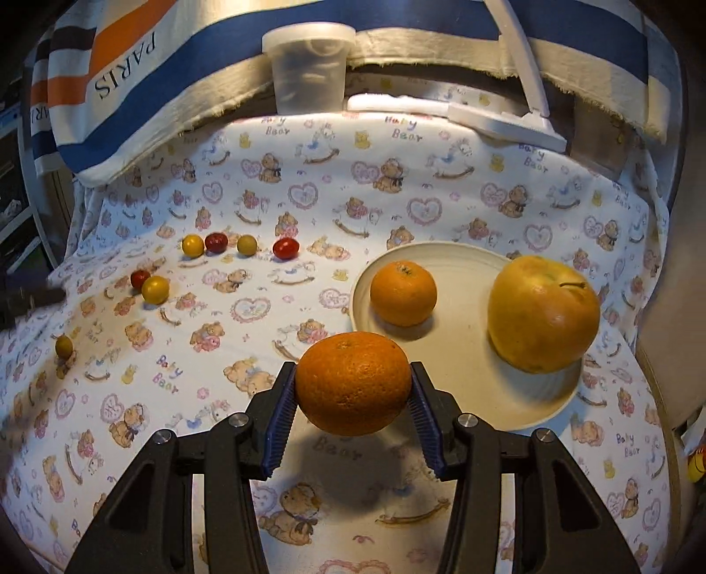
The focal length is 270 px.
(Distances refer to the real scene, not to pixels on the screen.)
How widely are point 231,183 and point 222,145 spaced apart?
0.050 metres

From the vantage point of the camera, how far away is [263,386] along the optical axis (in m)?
0.166

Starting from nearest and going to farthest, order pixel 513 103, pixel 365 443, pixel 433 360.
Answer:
pixel 365 443 < pixel 433 360 < pixel 513 103

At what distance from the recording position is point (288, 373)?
105 mm

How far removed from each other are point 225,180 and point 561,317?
36.0 centimetres

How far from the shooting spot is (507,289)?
15.1 cm

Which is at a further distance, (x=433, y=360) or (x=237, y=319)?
(x=237, y=319)

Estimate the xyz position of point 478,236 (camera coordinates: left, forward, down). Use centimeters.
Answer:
(-13.4, 26.2, -6.5)

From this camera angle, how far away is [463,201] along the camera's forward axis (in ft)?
0.802

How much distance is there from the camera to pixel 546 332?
12.8 centimetres

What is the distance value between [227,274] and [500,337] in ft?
0.832

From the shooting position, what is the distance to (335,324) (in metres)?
0.211

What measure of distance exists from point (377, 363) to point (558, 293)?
0.391 ft

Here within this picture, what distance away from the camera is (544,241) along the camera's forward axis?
0.238 meters

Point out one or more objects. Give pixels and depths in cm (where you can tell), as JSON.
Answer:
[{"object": "plate", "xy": [459, 349], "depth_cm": 18.8}, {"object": "yellow apple", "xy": [544, 314], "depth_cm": 12.8}, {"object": "clear tub", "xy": [309, 66]}, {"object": "striped towel", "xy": [133, 88]}]

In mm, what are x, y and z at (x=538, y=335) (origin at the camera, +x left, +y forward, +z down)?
(-109, 132, 22)

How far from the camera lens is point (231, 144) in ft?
0.827

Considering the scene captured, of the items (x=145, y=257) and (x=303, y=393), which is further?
(x=145, y=257)
